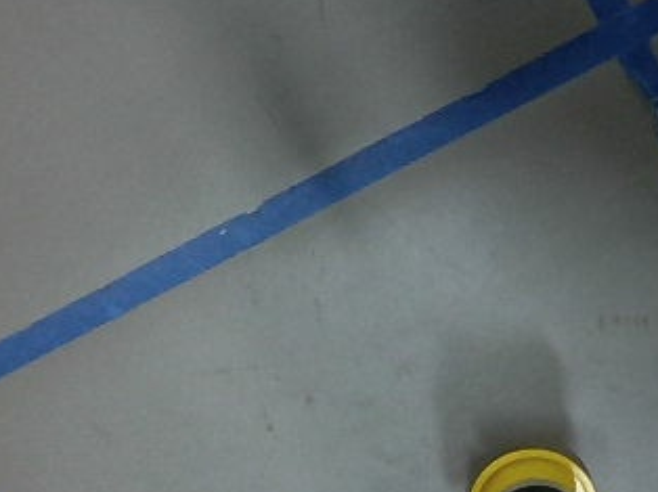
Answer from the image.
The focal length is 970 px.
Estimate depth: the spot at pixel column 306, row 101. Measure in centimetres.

28.2 centimetres

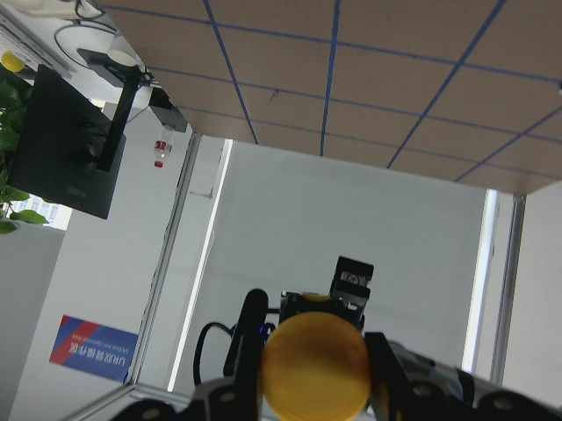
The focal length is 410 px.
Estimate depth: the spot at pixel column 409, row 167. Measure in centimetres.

139.4 centimetres

